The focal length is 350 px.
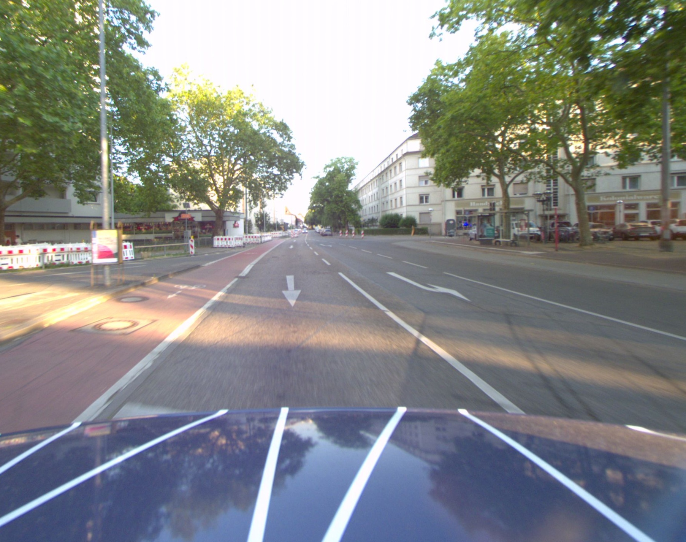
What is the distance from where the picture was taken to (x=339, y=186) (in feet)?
231

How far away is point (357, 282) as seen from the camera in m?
11.2

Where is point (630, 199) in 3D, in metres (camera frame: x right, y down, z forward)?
(31.69, -8.39, 44.41)

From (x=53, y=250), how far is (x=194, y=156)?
1151 inches

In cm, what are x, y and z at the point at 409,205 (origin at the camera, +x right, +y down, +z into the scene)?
(1045, -1110, 5906)

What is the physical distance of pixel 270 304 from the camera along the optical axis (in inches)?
316

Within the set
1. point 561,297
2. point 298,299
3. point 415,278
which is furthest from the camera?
point 415,278

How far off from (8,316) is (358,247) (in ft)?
80.3

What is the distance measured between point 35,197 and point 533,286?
36.4m

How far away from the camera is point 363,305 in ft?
26.1

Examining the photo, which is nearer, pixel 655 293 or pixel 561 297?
pixel 561 297

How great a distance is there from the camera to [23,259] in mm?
16590

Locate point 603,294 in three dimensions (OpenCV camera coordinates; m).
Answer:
(6.50, 0.52, 10.23)

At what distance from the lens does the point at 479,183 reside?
4779 cm

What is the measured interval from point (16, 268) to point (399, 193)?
5807 cm

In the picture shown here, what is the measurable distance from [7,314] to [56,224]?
1378 inches

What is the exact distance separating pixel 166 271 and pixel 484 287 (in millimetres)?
11319

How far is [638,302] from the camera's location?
30.4 ft

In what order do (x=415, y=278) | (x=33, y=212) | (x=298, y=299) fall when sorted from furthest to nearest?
(x=33, y=212), (x=415, y=278), (x=298, y=299)

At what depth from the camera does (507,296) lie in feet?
30.8

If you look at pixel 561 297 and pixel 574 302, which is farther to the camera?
pixel 561 297

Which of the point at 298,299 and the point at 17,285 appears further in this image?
the point at 17,285

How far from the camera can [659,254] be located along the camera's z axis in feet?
61.4
